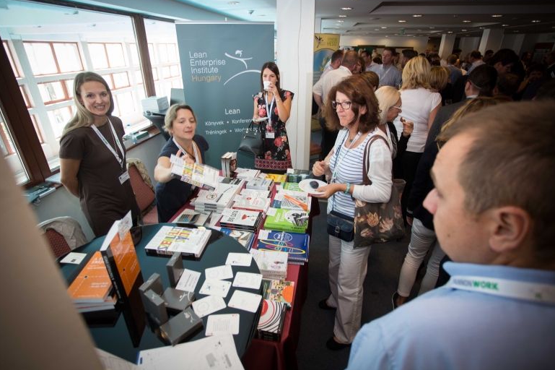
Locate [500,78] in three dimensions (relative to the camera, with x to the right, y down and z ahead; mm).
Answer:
(2453, -1172, 2943)

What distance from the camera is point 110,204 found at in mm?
2082

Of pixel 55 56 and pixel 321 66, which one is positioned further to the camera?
pixel 321 66

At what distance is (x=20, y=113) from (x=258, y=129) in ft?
7.21

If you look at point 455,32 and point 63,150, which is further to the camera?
point 455,32

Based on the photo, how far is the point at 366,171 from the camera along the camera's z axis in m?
1.59

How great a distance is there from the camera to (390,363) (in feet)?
1.65

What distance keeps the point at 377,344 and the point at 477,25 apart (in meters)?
13.7

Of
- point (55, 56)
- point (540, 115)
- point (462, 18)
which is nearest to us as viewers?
point (540, 115)

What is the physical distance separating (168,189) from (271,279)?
1120mm

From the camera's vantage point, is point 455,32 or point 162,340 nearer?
point 162,340

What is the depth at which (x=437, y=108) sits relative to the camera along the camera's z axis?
2.81 m

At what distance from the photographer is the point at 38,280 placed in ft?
0.88

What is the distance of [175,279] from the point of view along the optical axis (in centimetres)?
125

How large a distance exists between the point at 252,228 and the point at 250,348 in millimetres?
730

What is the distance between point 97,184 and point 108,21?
2.96 m

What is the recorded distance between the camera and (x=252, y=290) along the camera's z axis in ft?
4.12

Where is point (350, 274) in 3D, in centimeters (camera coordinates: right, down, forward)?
(48, 59, 178)

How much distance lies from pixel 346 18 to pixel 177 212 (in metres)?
8.76

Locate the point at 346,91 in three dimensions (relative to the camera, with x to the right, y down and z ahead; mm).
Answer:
(417, -569, 1620)

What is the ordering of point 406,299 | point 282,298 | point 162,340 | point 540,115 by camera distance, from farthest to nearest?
1. point 406,299
2. point 282,298
3. point 162,340
4. point 540,115

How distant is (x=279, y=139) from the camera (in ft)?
10.2

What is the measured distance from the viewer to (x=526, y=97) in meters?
3.40
